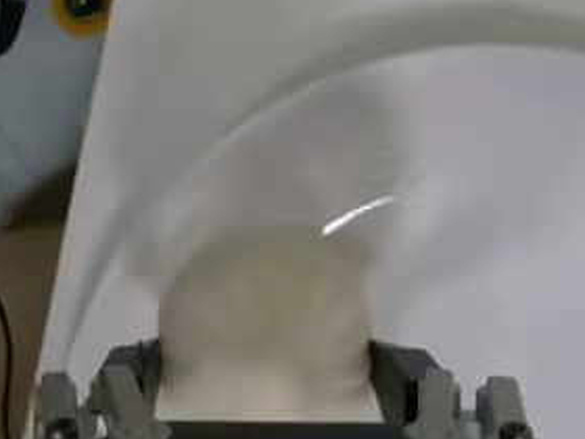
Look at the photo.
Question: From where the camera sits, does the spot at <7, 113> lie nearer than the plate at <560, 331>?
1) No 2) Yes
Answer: 1

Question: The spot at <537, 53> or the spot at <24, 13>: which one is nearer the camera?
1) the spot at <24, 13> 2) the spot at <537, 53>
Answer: 2

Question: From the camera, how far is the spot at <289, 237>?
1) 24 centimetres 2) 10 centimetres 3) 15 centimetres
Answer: 1

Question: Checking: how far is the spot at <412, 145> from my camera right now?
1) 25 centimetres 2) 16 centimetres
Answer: 1

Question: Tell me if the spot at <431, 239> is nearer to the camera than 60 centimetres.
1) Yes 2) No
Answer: 1

